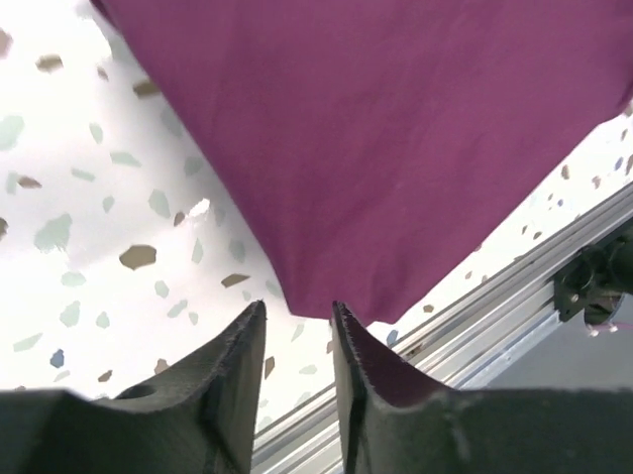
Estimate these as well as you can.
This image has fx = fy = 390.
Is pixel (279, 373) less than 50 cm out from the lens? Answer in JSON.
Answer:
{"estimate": true}
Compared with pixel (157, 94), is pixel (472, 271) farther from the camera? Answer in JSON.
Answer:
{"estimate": true}
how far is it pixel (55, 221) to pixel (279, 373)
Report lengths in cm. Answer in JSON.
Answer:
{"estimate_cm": 17.7}
